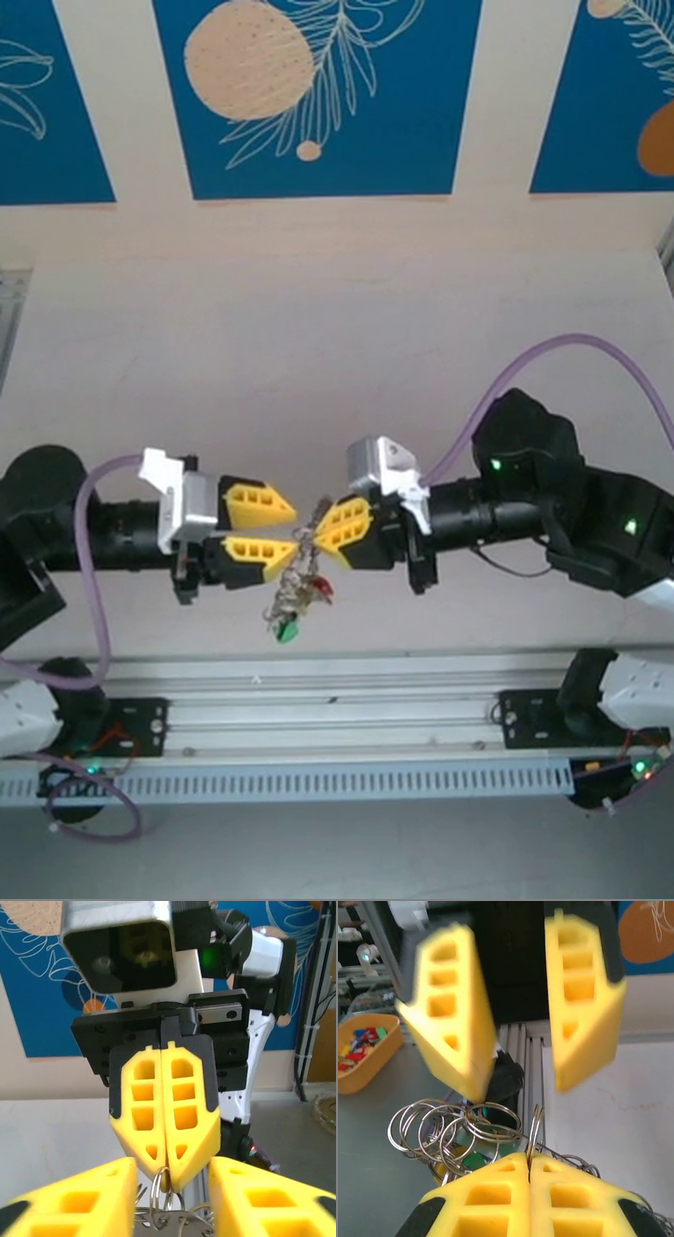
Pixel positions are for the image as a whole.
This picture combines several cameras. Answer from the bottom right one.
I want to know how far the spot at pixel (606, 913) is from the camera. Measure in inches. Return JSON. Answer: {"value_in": 3.8}
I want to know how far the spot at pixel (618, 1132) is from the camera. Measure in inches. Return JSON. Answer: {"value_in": 19.2}
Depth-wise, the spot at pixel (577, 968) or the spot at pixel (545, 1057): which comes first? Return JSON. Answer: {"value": "spot at pixel (577, 968)"}
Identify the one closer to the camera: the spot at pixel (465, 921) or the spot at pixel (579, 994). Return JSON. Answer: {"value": "spot at pixel (579, 994)"}
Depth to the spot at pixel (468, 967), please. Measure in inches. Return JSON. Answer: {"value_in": 3.8}
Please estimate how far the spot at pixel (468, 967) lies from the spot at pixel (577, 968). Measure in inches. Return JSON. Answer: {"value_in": 1.5}
